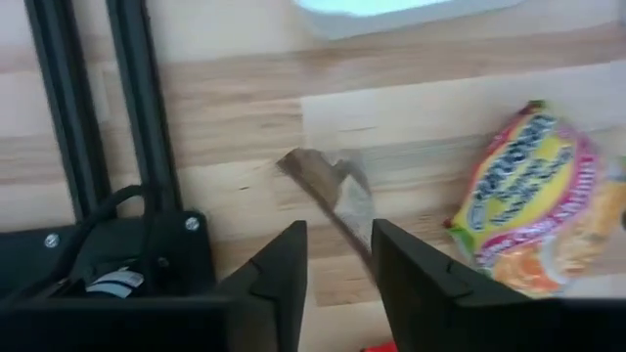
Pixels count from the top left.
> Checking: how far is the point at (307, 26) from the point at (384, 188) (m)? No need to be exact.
0.14 m
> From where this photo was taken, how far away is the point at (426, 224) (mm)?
261 mm
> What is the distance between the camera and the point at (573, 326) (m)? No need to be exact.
0.04 m
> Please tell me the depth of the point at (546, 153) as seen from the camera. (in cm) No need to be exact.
21 cm
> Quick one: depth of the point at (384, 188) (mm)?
256 mm
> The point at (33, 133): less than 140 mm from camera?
no
